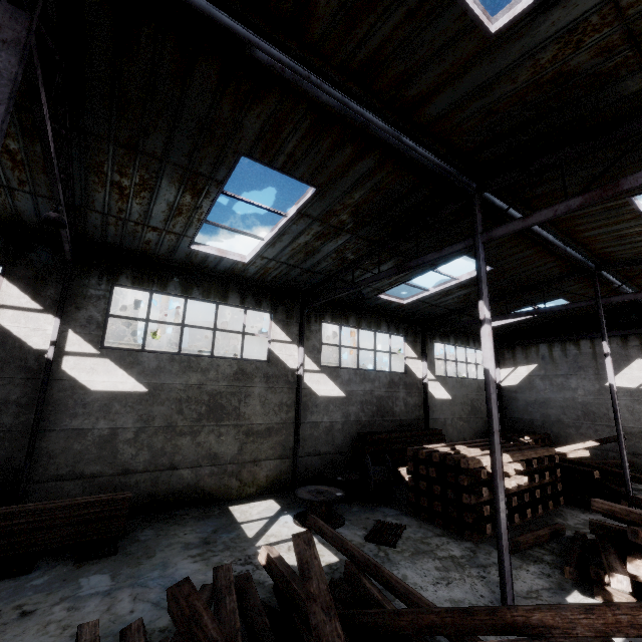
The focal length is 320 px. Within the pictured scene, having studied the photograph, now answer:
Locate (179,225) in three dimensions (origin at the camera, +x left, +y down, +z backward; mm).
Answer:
(3973, -2681, -8984)

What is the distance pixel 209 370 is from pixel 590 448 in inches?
801

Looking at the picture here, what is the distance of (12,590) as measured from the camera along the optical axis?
19.4ft

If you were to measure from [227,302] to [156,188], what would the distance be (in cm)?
516

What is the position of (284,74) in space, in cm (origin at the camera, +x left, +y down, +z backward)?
(56, -378, -493)

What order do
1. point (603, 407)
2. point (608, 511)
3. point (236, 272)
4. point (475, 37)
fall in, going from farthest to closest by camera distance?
point (603, 407) → point (236, 272) → point (608, 511) → point (475, 37)

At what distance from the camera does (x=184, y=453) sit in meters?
10.5

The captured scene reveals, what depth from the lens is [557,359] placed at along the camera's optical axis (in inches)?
764

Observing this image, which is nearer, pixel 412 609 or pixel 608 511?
pixel 412 609

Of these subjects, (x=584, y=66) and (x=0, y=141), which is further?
(x=584, y=66)

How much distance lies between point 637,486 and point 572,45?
1891 cm

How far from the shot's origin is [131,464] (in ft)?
31.6

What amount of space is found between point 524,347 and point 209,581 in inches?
851

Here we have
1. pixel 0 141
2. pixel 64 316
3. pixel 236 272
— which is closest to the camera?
pixel 0 141

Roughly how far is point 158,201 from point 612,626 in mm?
10216

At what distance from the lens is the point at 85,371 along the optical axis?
9.34 meters

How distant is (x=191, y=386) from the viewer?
35.8 ft

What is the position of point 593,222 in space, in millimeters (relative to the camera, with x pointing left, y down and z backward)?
(-7609, -2761, -8969)

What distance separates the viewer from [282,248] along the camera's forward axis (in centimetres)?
1033

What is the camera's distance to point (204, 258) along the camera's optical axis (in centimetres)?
1081

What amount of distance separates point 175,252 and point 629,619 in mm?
11697

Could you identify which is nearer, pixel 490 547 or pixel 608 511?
pixel 608 511

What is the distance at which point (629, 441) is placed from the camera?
16.3 m
